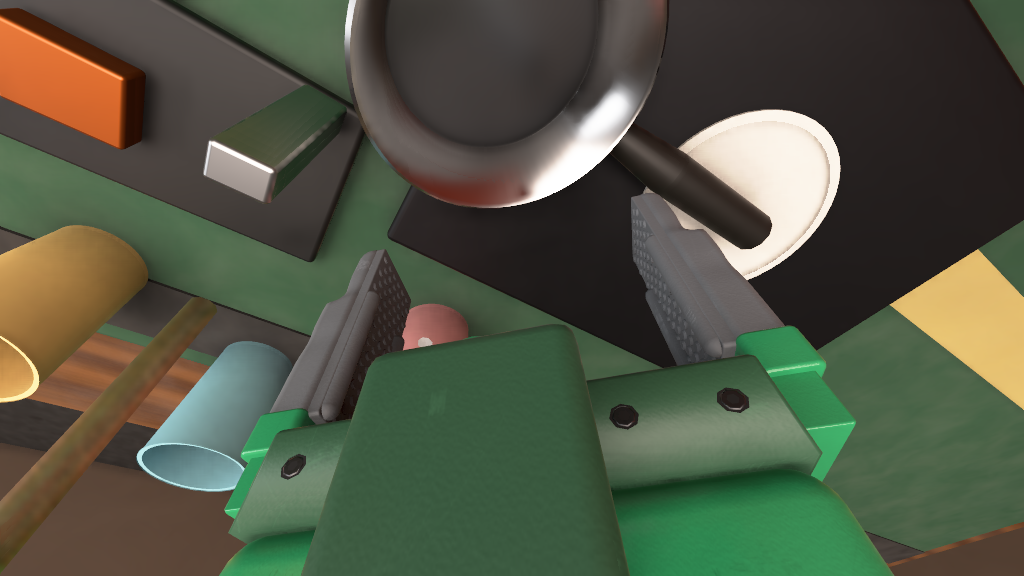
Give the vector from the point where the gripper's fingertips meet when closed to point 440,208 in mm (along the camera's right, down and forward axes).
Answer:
(-39, -30, 59)

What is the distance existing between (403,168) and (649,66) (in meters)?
0.101

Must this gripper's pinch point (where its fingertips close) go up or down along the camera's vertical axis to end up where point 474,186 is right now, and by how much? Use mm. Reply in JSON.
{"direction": "up", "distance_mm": 31}

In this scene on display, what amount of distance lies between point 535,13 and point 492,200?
7.3 centimetres

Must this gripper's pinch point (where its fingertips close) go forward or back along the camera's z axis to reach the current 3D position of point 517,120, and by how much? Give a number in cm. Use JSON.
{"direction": "forward", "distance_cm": 2.2}

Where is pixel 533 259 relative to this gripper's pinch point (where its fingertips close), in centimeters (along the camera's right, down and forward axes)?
(1.3, -0.3, 8.2)

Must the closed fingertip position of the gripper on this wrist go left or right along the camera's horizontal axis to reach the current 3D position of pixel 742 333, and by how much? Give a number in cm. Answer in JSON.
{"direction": "right", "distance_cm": 5.0}

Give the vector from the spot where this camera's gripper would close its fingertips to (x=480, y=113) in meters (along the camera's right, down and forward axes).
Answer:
(-0.014, -0.062, 0.014)

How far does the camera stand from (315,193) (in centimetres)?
20.9

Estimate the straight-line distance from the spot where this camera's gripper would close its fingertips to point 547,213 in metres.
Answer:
0.072

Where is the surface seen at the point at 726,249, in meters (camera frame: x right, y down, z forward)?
(0.131, -0.023, 0.239)

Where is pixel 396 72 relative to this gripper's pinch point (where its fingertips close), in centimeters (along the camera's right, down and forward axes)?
(-4.4, -6.8, -0.8)

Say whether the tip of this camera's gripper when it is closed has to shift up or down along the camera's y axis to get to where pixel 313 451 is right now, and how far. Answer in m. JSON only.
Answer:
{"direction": "down", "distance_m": 0.045}

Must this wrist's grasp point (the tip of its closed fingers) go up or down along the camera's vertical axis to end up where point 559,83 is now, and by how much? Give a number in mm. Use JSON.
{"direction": "up", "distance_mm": 75}

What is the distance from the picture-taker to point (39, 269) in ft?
0.633

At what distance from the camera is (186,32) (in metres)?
0.163

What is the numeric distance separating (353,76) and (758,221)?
196mm

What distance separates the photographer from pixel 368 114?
0.435ft

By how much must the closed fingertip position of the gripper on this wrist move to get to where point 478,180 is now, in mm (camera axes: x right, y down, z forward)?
(-15, -35, 21)

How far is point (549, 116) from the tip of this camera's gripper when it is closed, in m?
0.072
